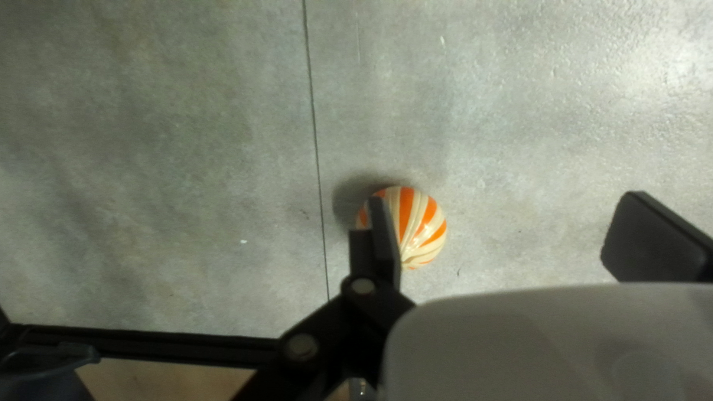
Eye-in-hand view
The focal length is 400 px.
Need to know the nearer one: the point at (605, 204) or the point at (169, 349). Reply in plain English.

Of the point at (605, 204) and the point at (169, 349), the shallower in depth is the point at (605, 204).

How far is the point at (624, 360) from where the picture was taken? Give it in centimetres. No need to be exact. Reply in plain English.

The point at (624, 360) sits 7 centimeters from the camera.

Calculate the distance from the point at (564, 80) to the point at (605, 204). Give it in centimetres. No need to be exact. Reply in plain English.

The direct distance between the point at (564, 80) and the point at (605, 204) works out to 9 centimeters.

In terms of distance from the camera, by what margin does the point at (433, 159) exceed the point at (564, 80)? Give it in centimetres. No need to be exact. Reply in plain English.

The additional distance from the camera to the point at (433, 159), beyond the point at (564, 80), is 3 centimeters.

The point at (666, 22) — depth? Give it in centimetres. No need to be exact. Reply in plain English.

Along the camera's viewing axis, the point at (666, 22) is 19 centimeters out.

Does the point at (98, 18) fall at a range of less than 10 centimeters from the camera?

no

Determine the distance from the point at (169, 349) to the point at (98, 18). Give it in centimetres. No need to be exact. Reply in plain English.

The straight-line distance between the point at (169, 349) and the point at (98, 18) is 27 centimeters.

